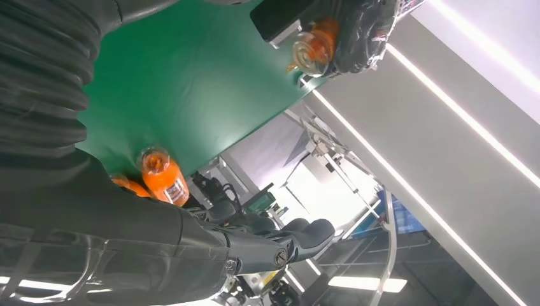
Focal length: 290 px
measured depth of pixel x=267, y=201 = 1.97 m
